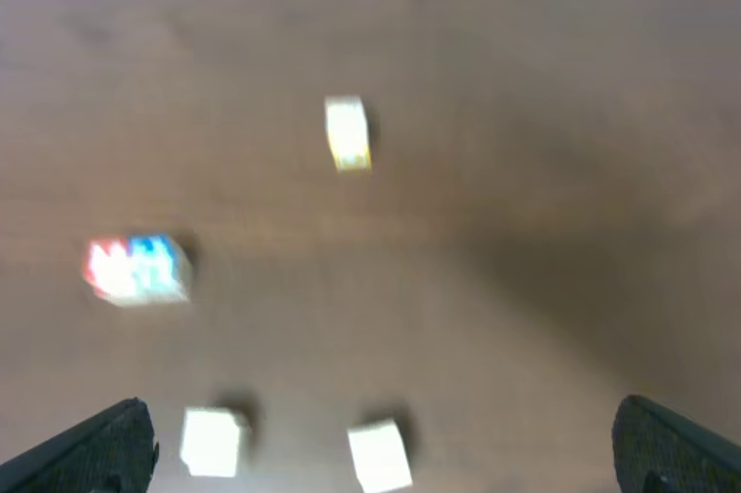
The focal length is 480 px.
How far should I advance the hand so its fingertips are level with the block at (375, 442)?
149 millimeters
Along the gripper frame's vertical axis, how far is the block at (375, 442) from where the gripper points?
down 154 millimeters
